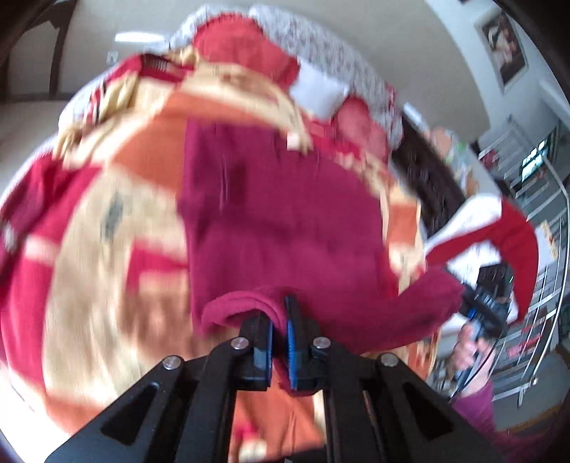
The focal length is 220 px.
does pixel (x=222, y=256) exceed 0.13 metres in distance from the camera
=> yes
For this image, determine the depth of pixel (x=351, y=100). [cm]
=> Roughly 89.2 centimetres.
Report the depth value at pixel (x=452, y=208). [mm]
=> 951 millimetres, roughly.
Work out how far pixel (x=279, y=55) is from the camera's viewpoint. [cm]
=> 61.2 centimetres from the camera.
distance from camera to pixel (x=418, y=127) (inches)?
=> It's about 45.2 inches away.
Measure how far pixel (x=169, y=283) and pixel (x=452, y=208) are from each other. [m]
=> That's roughly 1.384 metres.
